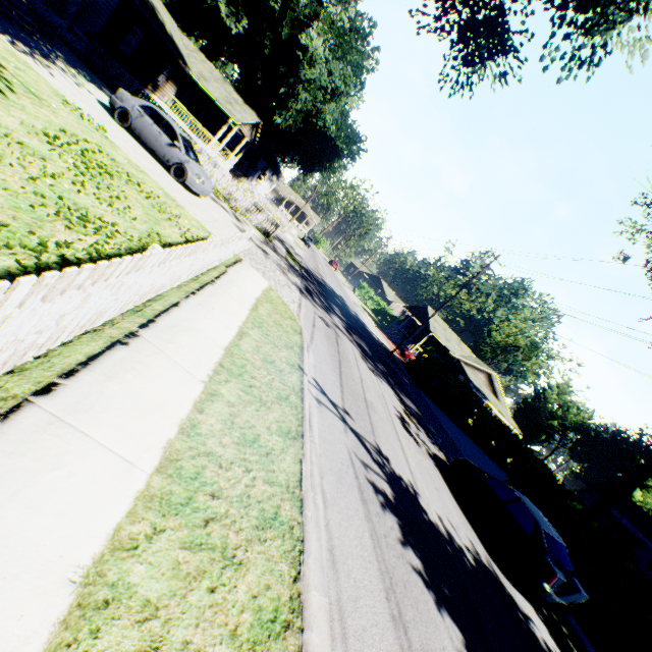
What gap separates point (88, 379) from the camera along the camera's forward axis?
3.25 m

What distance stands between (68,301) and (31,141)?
243 inches

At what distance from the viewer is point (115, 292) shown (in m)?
3.53

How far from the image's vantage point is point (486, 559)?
859 centimetres

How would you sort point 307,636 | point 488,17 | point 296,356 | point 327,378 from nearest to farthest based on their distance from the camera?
point 307,636
point 296,356
point 327,378
point 488,17

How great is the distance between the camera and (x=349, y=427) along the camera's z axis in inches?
320

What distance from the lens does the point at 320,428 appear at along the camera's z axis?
6797 millimetres

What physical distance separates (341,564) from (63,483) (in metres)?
3.42

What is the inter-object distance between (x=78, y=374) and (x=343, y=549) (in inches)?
156

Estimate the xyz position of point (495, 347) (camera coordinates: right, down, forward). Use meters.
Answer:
(37.82, 4.88, 72.69)

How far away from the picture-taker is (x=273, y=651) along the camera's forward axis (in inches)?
105

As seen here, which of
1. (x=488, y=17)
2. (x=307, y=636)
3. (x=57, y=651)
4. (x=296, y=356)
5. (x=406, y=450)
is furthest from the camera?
(x=488, y=17)

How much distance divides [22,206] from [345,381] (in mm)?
8842

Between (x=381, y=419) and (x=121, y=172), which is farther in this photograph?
(x=381, y=419)

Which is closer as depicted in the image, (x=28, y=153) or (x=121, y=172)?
(x=28, y=153)

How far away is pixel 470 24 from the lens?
47.8ft

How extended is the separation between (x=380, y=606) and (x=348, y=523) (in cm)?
108

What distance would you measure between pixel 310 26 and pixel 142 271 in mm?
39363

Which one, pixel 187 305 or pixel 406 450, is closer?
pixel 187 305

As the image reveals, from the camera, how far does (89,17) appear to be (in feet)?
60.1

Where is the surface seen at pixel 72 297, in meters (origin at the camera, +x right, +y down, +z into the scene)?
(-2.10, -0.23, 2.70)

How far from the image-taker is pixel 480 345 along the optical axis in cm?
6862

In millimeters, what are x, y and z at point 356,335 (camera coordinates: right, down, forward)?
(1945, 626, 21094)
